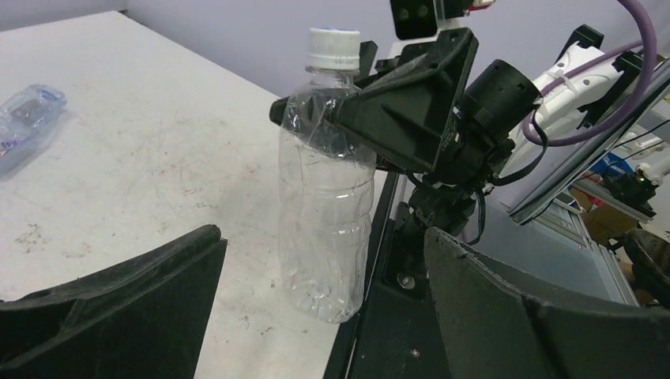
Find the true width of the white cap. about 2.8 cm
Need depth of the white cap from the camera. about 18.5 cm
